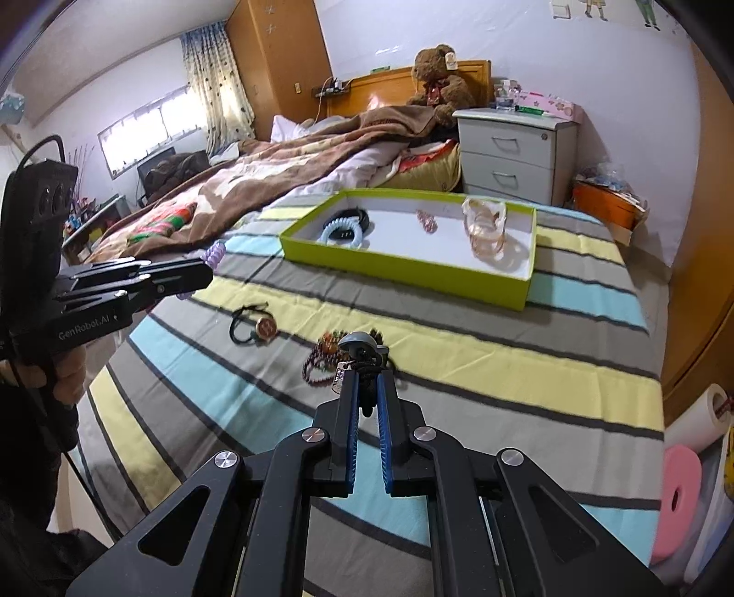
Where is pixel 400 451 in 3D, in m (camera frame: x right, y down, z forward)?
(0.010, 0.039, 0.070)

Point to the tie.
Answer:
[214, 254]

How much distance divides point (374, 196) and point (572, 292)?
0.292 m

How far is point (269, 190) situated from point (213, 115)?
2.208 m

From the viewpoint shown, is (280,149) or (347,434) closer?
(347,434)

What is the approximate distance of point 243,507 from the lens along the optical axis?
55 mm

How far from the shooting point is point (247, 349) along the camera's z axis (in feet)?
0.793

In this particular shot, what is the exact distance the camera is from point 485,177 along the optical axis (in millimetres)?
931

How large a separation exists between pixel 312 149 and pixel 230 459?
53.84 inches

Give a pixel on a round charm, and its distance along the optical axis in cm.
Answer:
(257, 326), 24.0 cm

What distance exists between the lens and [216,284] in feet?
1.111

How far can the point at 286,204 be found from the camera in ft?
1.661

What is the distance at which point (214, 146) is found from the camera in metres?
2.107

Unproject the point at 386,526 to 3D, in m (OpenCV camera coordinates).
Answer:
(0.012, 0.120, 0.121)

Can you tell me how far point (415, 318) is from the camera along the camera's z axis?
0.233 meters

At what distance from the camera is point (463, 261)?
27.4 centimetres

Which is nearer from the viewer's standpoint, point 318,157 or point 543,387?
point 543,387

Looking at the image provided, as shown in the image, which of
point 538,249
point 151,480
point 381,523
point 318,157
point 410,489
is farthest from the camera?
point 318,157

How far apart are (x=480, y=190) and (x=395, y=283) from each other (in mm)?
944
